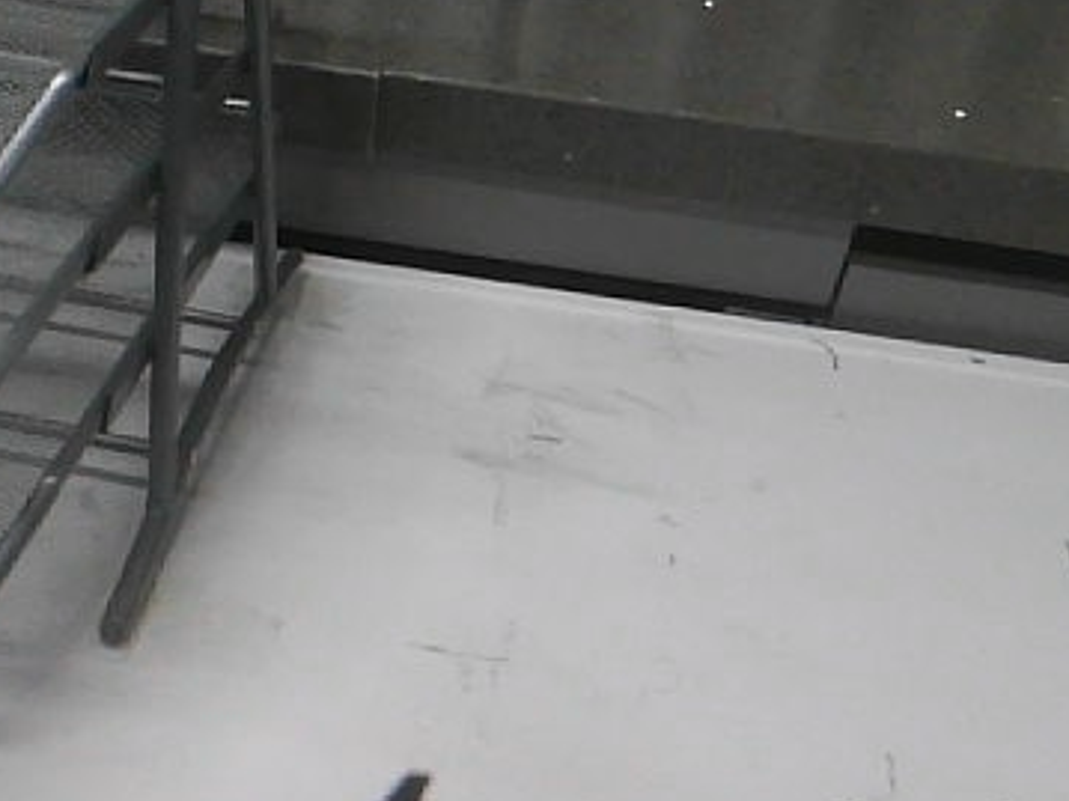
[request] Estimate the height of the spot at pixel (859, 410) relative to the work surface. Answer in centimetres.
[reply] The spot at pixel (859, 410) is 0.0 cm above the work surface.
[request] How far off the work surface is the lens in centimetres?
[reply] The camera is 33.2 cm above the work surface.
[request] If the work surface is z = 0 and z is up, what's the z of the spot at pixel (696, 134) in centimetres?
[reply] Measured up from the work surface, the spot at pixel (696, 134) is at 9.0 cm.
